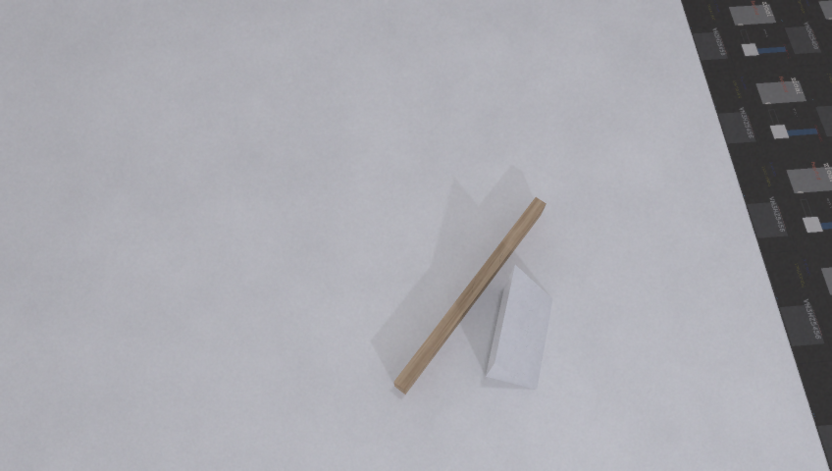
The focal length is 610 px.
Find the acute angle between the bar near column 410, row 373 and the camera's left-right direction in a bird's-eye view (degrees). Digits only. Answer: 53
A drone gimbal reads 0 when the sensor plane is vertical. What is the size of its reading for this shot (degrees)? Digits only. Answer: 68
